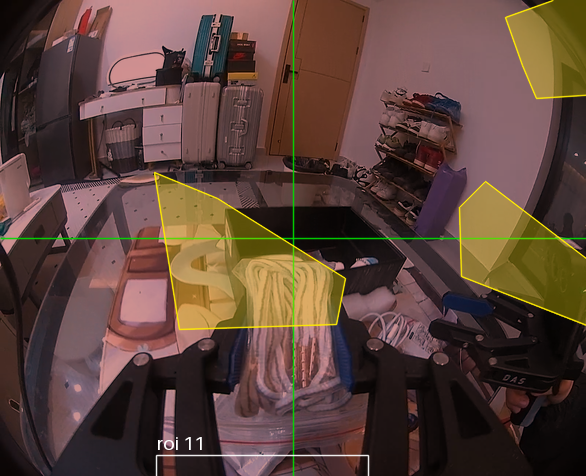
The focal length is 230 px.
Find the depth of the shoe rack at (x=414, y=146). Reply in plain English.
The shoe rack at (x=414, y=146) sits about 1.459 meters away.
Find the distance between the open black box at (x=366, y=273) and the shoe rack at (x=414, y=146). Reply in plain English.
That's roughly 1.723 meters.
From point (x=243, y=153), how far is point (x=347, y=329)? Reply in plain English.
The distance is about 1.927 meters.
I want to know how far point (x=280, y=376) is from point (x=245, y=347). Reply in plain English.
~0.021 meters
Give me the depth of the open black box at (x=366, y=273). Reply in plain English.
That's 0.209 meters.
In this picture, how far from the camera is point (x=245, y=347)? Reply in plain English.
About 0.091 meters.
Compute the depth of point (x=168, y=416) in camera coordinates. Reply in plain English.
0.116 meters, roughly.
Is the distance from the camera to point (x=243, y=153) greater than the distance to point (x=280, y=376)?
Yes.
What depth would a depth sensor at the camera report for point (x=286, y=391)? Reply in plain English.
Depth: 0.082 meters.
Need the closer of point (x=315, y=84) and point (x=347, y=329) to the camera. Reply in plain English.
point (x=347, y=329)
